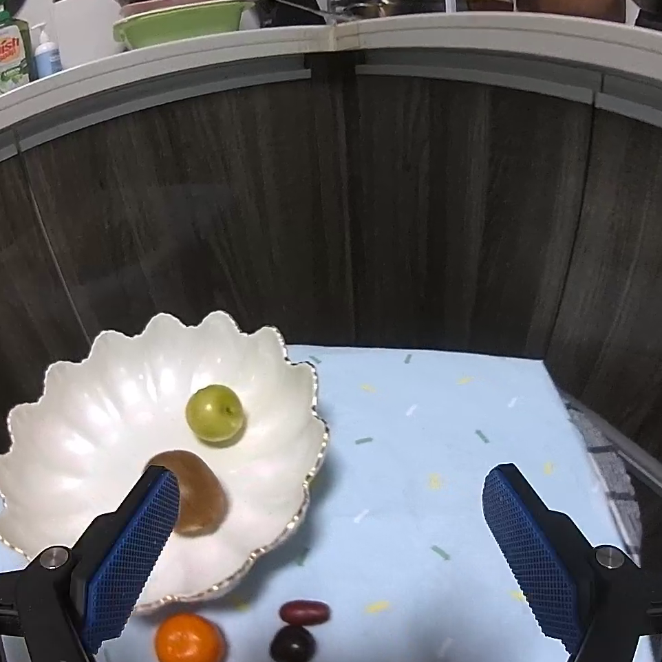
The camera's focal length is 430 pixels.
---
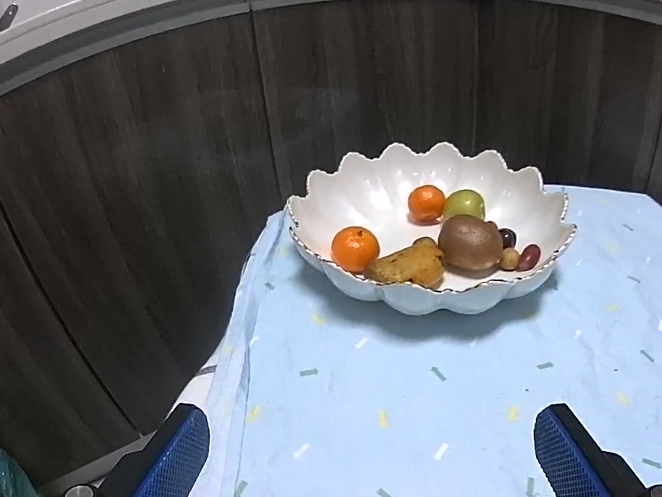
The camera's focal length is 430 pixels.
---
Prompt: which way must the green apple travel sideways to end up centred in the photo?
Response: left

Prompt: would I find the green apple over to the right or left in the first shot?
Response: left

